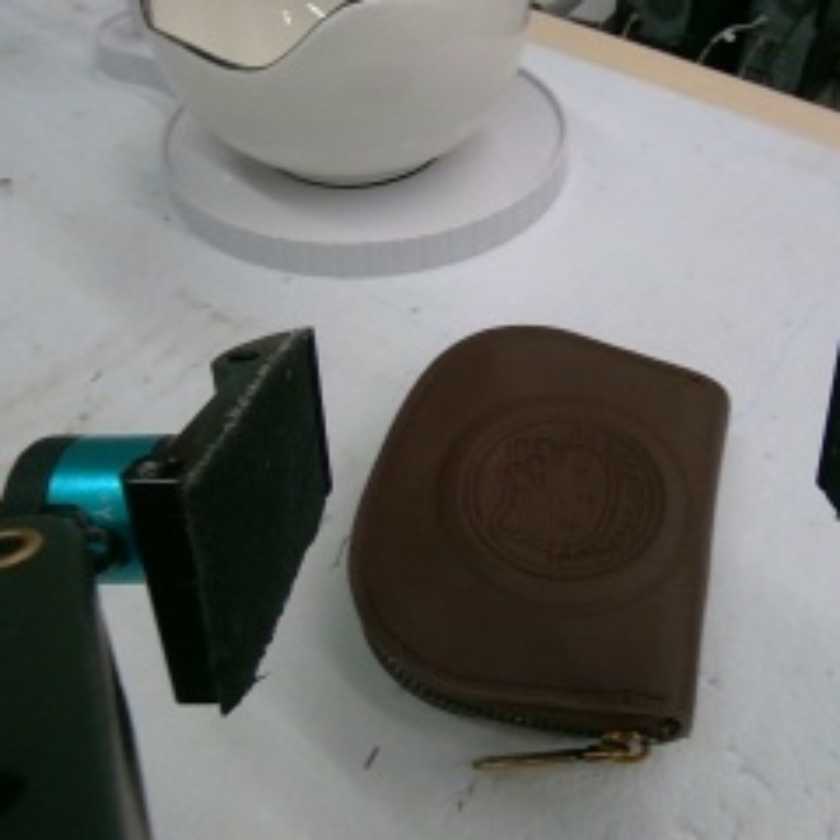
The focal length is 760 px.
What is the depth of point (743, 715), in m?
0.18
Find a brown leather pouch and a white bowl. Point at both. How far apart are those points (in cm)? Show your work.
Brown leather pouch: pixel (533, 523), depth ≈ 17.6 cm
White bowl: pixel (341, 89), depth ≈ 23.3 cm
Offset in the image plane ≈ 13.8 cm
Depth offset = 23.3 − 17.6 = 5.7 cm
Distance = √(offset in the image plane² + depth offset²) = √(13.8² + 5.7²) = 14.9 cm
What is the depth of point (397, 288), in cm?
27.0
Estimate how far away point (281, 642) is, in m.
0.18
